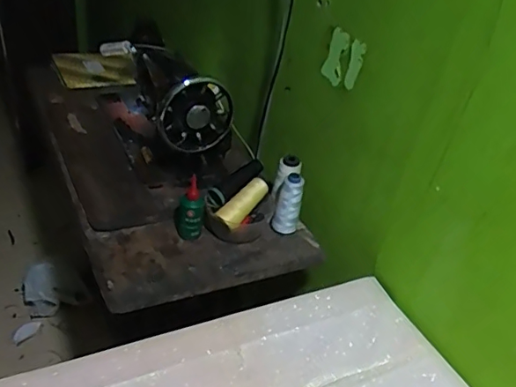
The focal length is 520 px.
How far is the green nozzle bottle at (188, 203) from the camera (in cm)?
88.1
